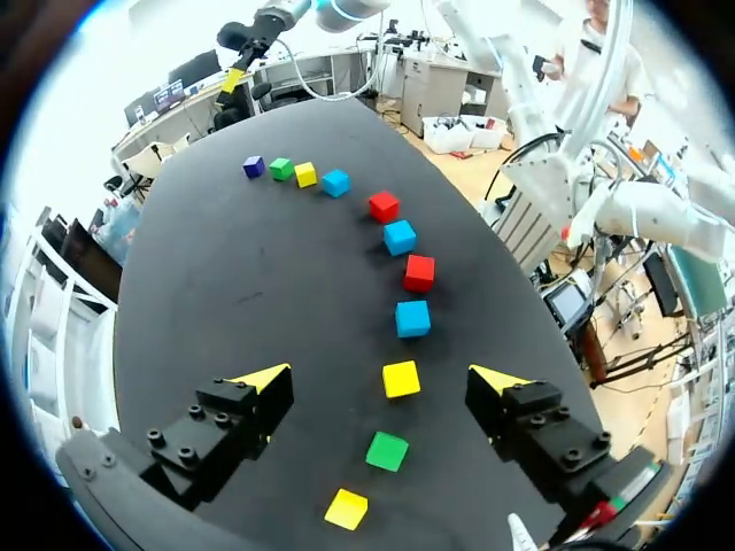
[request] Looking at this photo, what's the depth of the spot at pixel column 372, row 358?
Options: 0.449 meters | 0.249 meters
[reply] 0.249 meters
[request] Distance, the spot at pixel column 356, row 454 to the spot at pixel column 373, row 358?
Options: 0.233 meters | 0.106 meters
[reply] 0.106 meters
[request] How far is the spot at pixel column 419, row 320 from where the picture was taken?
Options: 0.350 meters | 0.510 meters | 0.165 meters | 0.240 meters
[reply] 0.240 meters
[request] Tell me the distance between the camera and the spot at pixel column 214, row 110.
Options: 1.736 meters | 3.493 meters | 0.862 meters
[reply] 1.736 meters
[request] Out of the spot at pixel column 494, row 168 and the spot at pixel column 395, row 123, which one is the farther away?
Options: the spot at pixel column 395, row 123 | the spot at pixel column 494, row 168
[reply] the spot at pixel column 395, row 123
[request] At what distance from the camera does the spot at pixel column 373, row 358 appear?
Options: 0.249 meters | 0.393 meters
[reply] 0.249 meters
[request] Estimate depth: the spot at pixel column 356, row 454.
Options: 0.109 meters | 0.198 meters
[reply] 0.198 meters
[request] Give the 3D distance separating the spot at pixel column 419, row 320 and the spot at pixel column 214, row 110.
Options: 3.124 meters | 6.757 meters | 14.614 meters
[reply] 3.124 meters
